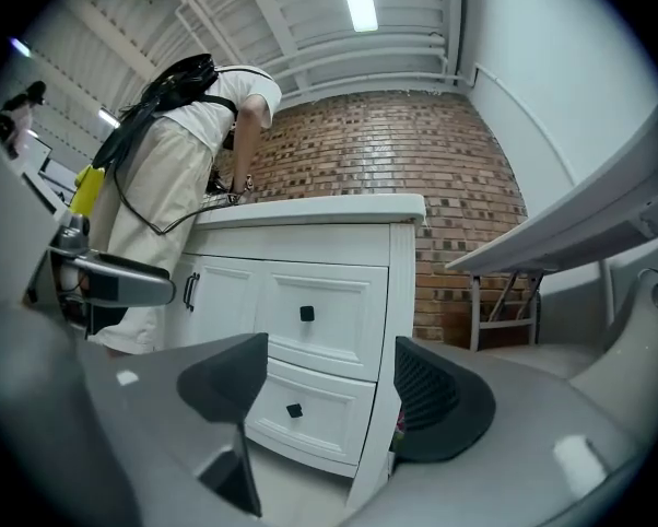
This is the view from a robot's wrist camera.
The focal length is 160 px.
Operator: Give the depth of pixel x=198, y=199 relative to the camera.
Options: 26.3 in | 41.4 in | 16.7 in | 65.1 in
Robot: 16.7 in
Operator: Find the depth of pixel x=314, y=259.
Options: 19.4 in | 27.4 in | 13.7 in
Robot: 13.7 in
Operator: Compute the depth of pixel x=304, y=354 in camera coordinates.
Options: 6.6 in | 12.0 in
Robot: 12.0 in
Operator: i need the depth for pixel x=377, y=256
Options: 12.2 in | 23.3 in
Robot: 12.2 in
